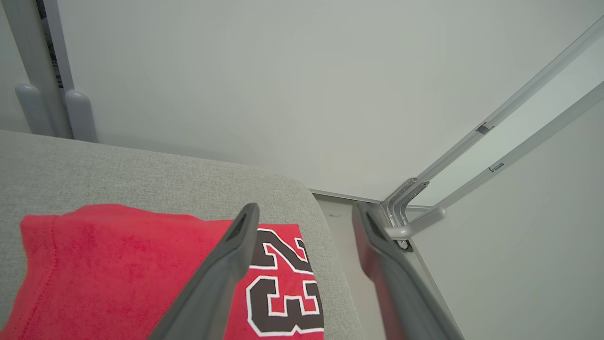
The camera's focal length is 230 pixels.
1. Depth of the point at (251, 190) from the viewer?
about 30.9 centimeters
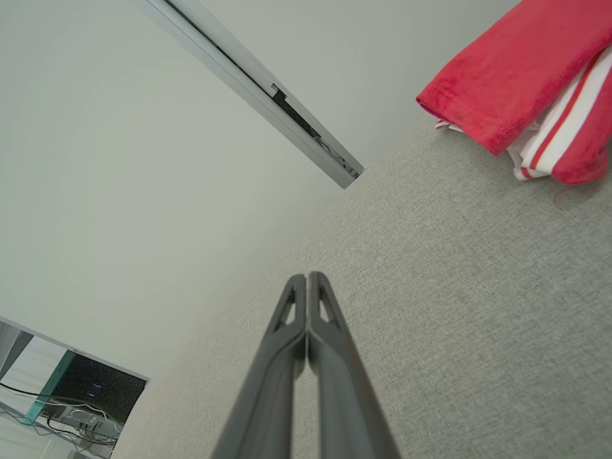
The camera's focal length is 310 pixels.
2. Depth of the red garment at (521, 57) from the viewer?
about 19.4 centimeters
